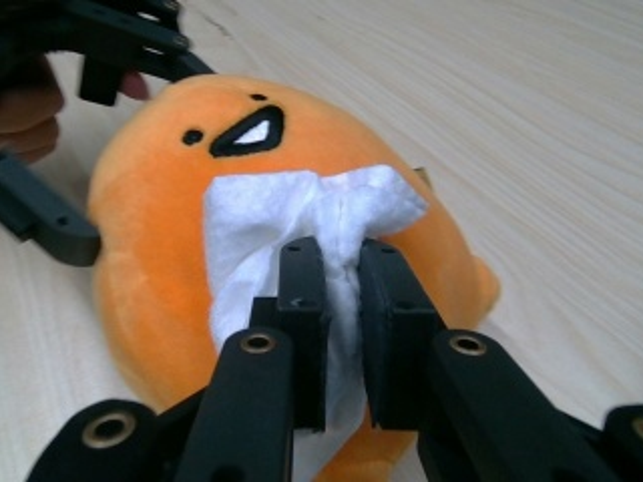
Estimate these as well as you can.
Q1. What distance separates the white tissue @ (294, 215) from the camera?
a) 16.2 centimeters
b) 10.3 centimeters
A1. b) 10.3 centimeters

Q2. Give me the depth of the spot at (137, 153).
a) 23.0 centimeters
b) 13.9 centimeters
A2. b) 13.9 centimeters

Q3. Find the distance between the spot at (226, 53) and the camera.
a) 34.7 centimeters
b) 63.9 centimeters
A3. a) 34.7 centimeters

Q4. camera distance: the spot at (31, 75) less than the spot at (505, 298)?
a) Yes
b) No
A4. a) Yes

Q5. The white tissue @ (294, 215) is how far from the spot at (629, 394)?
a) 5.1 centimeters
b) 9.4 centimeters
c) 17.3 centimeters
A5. c) 17.3 centimeters

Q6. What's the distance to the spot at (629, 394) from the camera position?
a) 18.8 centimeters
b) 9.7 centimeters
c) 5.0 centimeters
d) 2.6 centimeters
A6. a) 18.8 centimeters

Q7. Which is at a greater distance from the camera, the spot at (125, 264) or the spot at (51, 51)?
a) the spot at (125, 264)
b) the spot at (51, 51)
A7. b) the spot at (51, 51)

